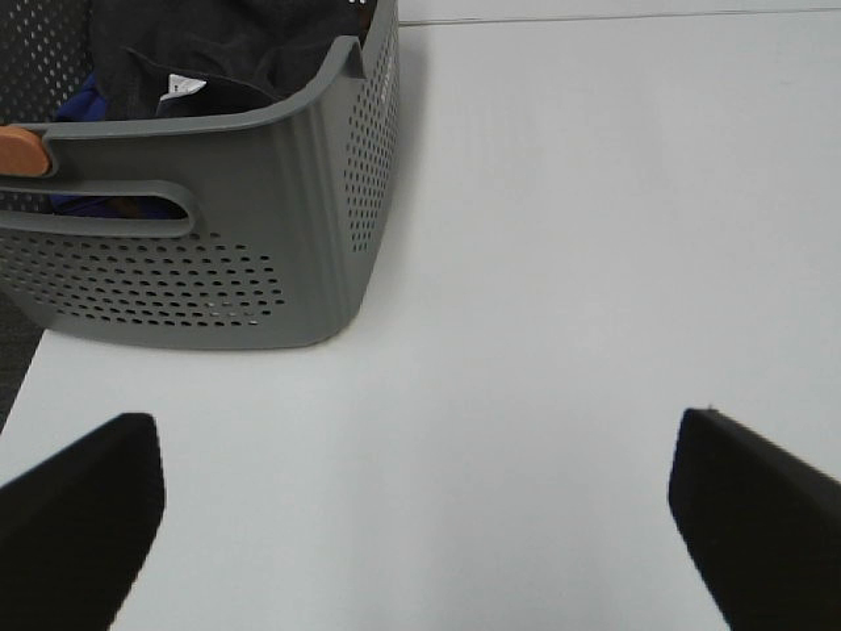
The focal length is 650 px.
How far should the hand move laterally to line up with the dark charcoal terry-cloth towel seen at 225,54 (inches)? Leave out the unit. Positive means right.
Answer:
-5.4
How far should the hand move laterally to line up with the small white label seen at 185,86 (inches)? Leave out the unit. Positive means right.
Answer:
-5.8
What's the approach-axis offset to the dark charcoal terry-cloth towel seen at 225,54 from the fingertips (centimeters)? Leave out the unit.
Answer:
41.2
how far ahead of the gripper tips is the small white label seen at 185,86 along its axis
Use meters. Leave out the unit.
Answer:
0.352
